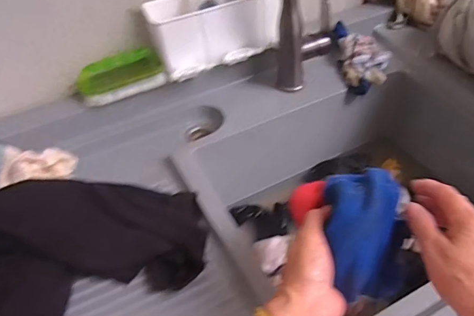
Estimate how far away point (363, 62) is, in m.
0.787
